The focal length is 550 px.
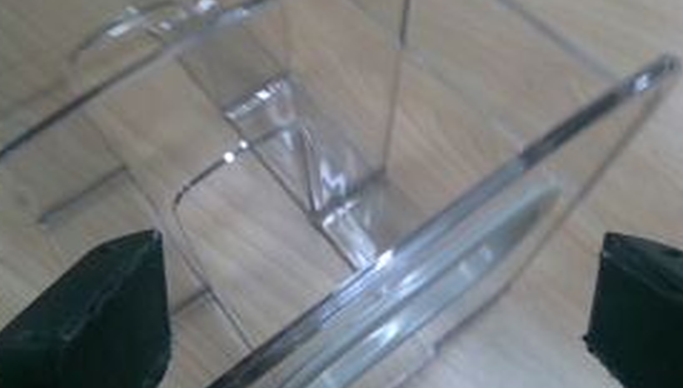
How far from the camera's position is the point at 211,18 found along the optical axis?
319 mm

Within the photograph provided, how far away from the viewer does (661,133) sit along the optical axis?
0.904ft

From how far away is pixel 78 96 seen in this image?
0.293 metres

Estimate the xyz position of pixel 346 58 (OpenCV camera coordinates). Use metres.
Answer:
(0.003, -0.074, 0.303)

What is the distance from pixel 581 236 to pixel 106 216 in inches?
8.69

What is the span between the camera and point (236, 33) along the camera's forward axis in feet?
1.031

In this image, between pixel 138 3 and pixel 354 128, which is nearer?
pixel 354 128

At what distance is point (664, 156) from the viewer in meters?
0.269

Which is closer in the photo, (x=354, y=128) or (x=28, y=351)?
(x=28, y=351)

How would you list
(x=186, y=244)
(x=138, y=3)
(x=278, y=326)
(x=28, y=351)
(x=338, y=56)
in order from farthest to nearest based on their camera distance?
(x=138, y=3) > (x=338, y=56) > (x=186, y=244) > (x=278, y=326) > (x=28, y=351)

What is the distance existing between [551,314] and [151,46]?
252 mm

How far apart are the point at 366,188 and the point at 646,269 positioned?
0.588 ft

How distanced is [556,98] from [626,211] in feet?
0.229

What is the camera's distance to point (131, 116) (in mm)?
286

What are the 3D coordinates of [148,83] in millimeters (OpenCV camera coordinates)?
(-105, -59, 297)

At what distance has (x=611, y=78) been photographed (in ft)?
0.949

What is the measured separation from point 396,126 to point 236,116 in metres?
0.083

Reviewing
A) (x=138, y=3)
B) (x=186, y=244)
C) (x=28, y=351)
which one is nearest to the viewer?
(x=28, y=351)

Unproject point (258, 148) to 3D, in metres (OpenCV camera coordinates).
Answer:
(-0.041, -0.022, 0.274)

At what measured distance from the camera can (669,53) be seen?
0.300 m

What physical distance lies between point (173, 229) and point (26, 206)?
7.5 centimetres

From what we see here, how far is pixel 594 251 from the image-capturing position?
24.3cm

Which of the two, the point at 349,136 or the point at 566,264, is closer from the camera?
the point at 566,264
